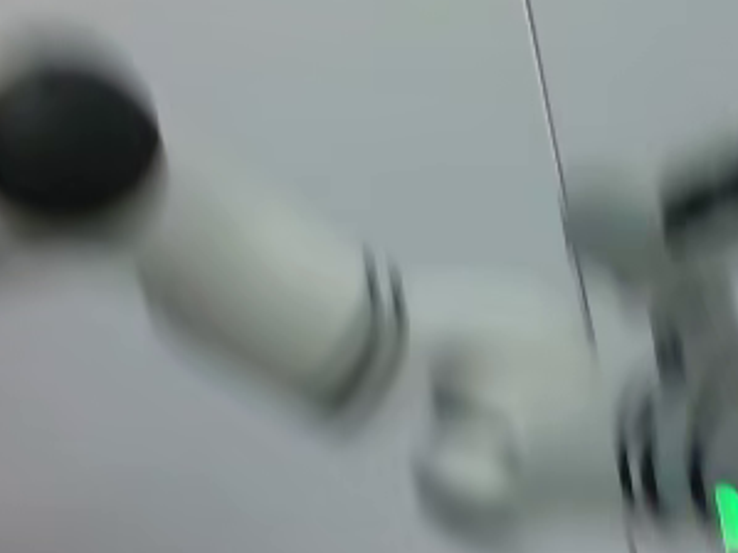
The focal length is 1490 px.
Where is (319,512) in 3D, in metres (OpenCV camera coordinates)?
(-0.027, 0.133, 0.861)

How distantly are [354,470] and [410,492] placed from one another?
35 millimetres

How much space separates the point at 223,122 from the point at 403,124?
100mm

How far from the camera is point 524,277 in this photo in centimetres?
85.2

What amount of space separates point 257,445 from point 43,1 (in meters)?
0.27

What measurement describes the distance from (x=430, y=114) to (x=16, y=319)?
10.08 inches

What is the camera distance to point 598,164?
84.7 centimetres

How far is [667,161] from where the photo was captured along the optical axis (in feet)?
2.78

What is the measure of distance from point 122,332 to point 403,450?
171 millimetres

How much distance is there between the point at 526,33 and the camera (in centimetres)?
84.5

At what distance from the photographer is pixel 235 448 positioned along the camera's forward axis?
861 mm

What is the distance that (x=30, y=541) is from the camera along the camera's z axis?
0.87m

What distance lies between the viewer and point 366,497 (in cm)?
86.0

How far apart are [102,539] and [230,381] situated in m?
0.11

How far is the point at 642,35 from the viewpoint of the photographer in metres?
0.84

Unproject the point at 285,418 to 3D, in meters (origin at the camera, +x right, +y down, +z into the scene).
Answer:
(-0.047, 0.080, 0.859)

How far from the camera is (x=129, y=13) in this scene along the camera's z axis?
0.85 metres

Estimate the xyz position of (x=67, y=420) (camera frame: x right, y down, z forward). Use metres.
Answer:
(-0.165, 0.080, 0.864)
